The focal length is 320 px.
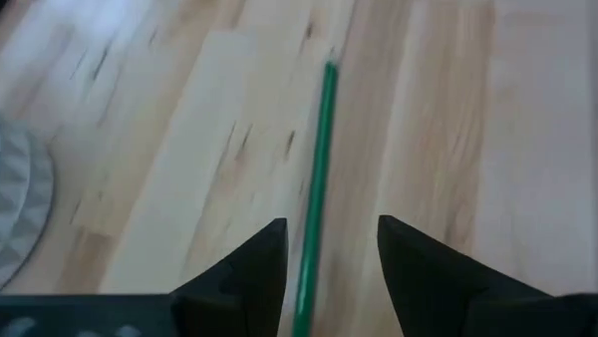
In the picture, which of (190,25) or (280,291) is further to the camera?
(190,25)

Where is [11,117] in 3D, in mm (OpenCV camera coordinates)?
(-217, -39, 243)

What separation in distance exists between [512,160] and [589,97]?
0.05m

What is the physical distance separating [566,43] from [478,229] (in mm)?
110

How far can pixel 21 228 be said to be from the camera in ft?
0.59

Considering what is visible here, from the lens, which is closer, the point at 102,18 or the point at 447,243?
the point at 447,243

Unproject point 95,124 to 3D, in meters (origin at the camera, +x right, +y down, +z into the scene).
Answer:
(-0.139, -0.030, 0.220)

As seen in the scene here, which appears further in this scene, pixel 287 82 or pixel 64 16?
pixel 64 16

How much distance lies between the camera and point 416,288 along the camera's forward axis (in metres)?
0.08

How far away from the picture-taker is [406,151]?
162 mm

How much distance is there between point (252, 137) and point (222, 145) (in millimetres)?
19

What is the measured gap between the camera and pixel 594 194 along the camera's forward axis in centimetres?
13.6

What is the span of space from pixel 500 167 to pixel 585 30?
0.291ft

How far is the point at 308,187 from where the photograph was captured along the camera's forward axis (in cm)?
16.7

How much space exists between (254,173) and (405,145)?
8.1 centimetres

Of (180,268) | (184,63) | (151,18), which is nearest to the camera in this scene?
(180,268)

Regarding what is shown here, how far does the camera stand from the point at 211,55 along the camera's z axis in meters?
0.22

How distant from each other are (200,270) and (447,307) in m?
0.13

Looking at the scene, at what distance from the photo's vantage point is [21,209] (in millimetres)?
179

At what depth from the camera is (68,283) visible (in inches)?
7.03

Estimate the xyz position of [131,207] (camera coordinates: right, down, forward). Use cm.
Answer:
(-9.8, 2.3, 18.8)

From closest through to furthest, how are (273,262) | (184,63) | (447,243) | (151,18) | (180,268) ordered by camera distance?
(273,262) → (447,243) → (180,268) → (184,63) → (151,18)

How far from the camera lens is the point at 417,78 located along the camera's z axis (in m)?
0.18
